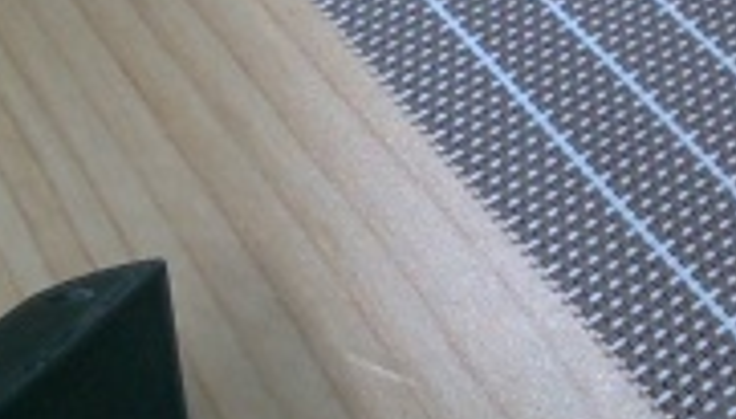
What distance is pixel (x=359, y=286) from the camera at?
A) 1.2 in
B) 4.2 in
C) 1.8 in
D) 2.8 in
B) 4.2 in

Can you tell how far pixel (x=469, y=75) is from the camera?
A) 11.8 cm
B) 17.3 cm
A) 11.8 cm

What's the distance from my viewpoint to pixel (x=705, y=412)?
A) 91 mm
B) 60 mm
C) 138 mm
A) 91 mm

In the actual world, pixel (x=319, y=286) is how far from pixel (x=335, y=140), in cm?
2.0 cm

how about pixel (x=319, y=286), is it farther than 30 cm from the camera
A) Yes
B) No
B) No

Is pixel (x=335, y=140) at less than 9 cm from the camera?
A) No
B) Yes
A) No

